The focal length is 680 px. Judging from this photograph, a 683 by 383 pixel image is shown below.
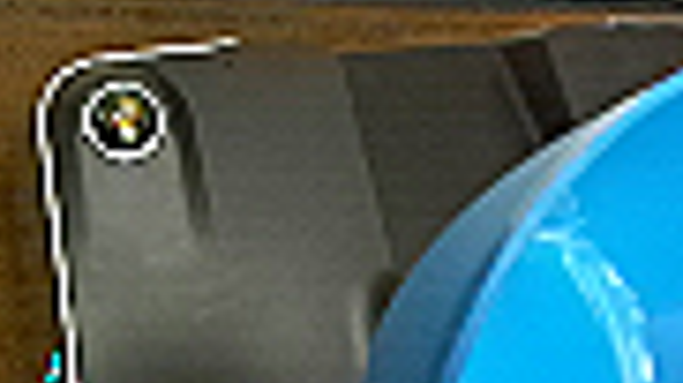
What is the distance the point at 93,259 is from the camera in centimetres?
42.5

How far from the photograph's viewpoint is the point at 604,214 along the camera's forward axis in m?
0.18

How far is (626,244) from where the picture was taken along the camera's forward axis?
7.39 inches

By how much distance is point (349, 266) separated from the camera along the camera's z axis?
483 mm

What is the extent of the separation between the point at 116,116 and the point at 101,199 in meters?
0.06

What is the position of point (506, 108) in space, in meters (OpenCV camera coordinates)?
(0.144, -0.073, 0.639)

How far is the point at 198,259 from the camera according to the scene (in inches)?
17.71

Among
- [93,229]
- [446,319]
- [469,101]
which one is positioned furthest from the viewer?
[469,101]

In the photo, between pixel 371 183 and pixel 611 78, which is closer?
pixel 371 183

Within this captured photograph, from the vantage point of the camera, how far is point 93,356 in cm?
40.5

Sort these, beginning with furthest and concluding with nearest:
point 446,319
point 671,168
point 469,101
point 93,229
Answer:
point 469,101 → point 93,229 → point 671,168 → point 446,319

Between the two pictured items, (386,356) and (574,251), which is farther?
(574,251)

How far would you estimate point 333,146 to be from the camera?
51.2cm

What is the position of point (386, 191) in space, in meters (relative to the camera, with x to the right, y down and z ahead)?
(0.034, 0.000, 0.558)

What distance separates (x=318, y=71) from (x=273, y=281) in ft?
0.56

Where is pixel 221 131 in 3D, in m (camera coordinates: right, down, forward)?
(-0.087, -0.043, 0.485)

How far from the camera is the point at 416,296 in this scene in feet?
0.45

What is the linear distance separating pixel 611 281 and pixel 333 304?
0.29 metres

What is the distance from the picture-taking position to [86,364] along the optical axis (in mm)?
402

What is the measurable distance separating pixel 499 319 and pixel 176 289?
0.30 m

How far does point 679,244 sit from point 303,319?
0.992 feet

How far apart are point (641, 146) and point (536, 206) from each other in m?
0.06

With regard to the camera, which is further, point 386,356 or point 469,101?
point 469,101
